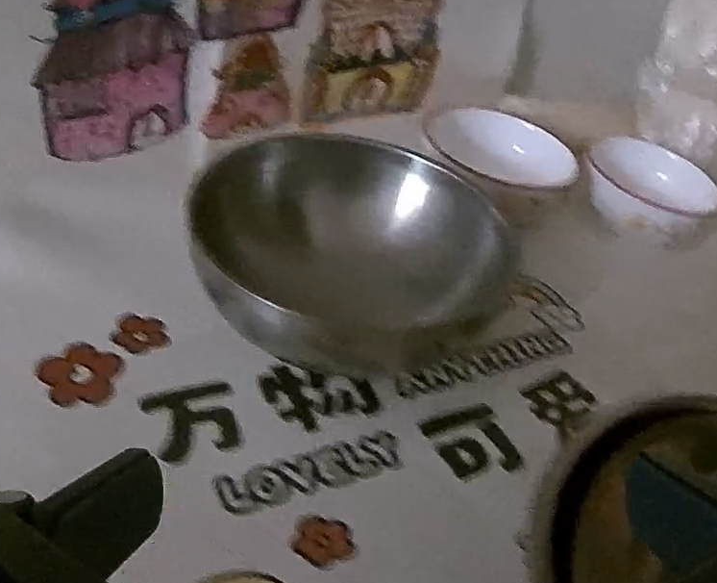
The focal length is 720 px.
Query: how far away is the point at column 422, row 9 from the steel bowl at column 351, row 246
1) 27.1cm 2) 16.6cm
Result: 2) 16.6cm
Query: how far away is the point at column 369, row 129 from the point at column 65, row 89
1) 8.5cm 2) 17.4cm 3) 4.1cm
Result: 2) 17.4cm
Query: how far away is the point at column 572, row 572 from the point at column 17, row 459
1) 27.4cm 2) 42.9cm 3) 17.5cm 4) 11.2cm
Result: 3) 17.5cm
Query: how far away is the point at column 677, row 506 from the point at column 19, row 256
1) 27.1cm 2) 13.3cm
Result: 1) 27.1cm
Query: Report the depth value at the steel bowl at column 351, row 246.
1) 108.7cm 2) 56.5cm 3) 29.3cm
Result: 3) 29.3cm
Query: How far does the camera sit from the point at column 422, row 9?
1) 37.7cm 2) 67.1cm
Result: 1) 37.7cm
Query: depth of the point at column 65, row 89
1) 101.2cm 2) 30.9cm 3) 17.1cm 4) 55.9cm
Result: 2) 30.9cm
Query: Would you say the point at column 572, row 572 or the point at column 369, row 129 is farther from the camera?
1) the point at column 369, row 129 2) the point at column 572, row 572
Result: 1) the point at column 369, row 129
